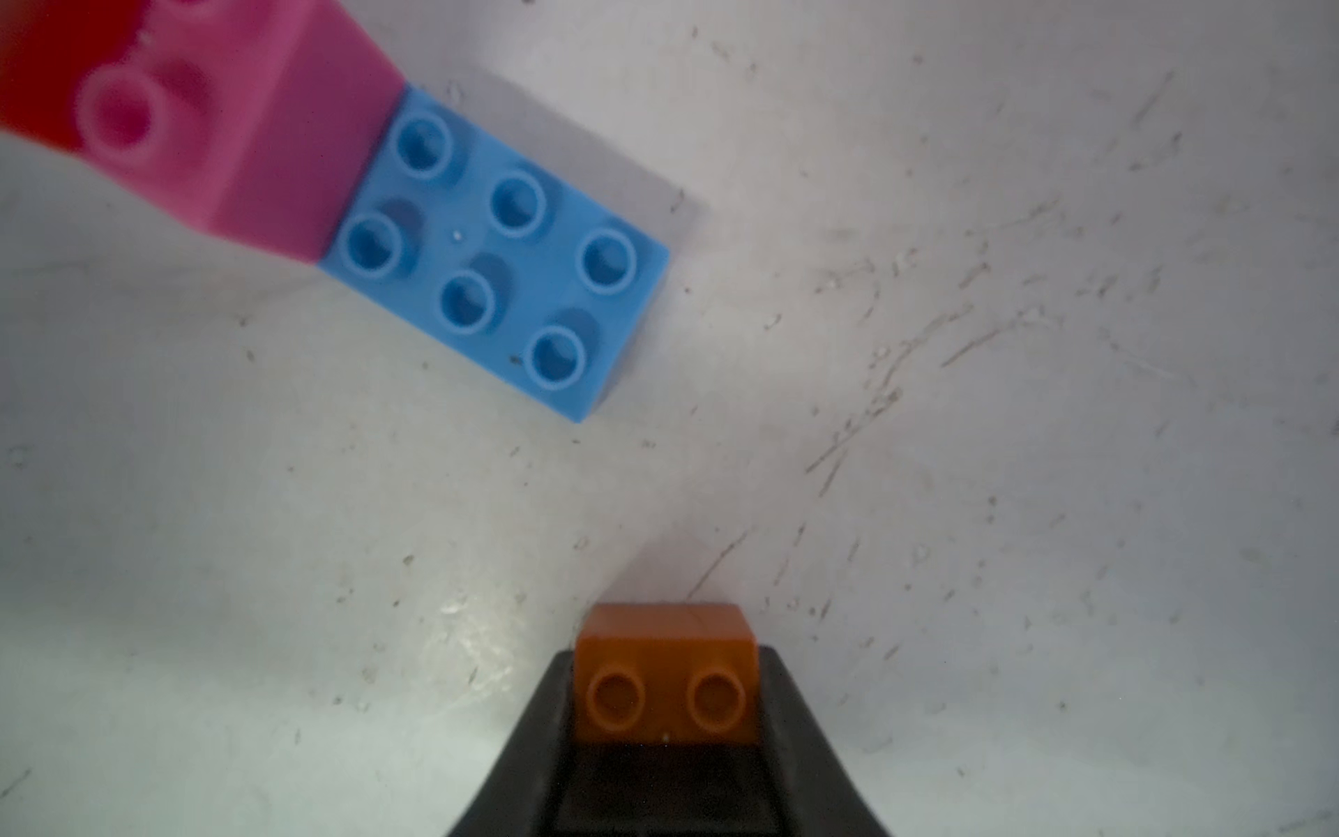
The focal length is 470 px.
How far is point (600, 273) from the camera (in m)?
0.076
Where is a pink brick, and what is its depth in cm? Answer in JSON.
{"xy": [239, 114], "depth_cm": 5.4}
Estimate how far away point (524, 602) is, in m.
0.100
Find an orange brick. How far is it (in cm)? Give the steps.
Pixel: (667, 660)
Opposite edges: (574, 674), (758, 674)
Span in the image = 758 − 574 = 184 px
Actual span ≈ 3.1 cm
Depth = focal length × actual span ÷ span in the image = 470 × 3.1 ÷ 184 = 7.9 cm
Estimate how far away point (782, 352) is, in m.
0.098
